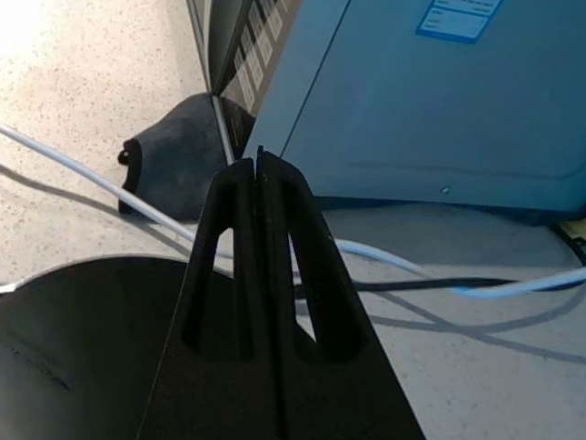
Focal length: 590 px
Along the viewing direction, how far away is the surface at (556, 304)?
The surface at (556, 304) sits about 52.6 centimeters away.
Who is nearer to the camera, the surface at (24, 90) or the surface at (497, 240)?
The surface at (24, 90), by the look of it.
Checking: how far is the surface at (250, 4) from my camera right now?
43.6 centimeters from the camera.
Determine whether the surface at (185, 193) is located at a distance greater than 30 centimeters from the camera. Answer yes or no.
yes
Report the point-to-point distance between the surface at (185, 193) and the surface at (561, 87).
About 28.5 centimeters apart.
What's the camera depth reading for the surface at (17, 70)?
47.6 centimeters.
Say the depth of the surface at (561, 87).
Estimated at 45.1 centimeters.
